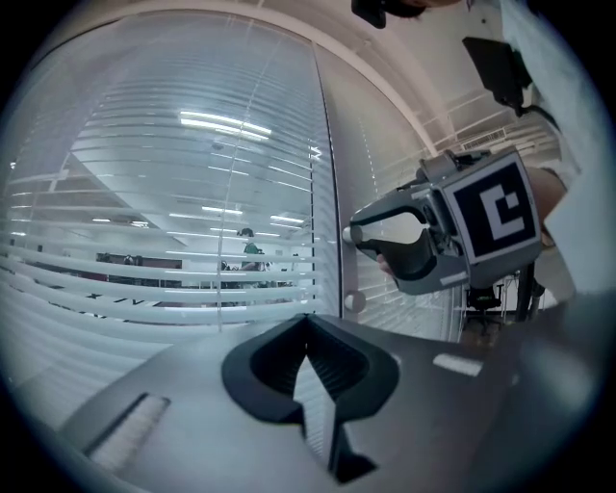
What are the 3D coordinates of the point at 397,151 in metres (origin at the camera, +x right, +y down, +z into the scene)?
(0.340, -0.352, 0.426)

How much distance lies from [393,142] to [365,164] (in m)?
0.327

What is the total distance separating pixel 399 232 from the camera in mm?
317

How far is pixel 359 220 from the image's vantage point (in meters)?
0.166

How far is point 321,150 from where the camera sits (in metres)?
0.222

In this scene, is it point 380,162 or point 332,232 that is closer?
point 332,232

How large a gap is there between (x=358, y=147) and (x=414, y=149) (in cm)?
65.4

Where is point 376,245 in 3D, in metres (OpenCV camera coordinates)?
(0.085, -0.002, 0.161)

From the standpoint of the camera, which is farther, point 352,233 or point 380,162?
point 380,162

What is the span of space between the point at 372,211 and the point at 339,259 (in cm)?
7.7

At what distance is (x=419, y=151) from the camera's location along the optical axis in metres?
0.666

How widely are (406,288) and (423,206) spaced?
0.267 ft

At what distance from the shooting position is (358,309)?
0.606 ft

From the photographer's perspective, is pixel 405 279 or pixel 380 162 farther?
pixel 380 162

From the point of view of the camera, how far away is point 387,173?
1.113 ft

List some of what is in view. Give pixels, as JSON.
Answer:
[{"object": "distant person", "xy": [251, 249]}]

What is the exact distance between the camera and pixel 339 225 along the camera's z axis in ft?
0.655

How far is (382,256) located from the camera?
150 millimetres
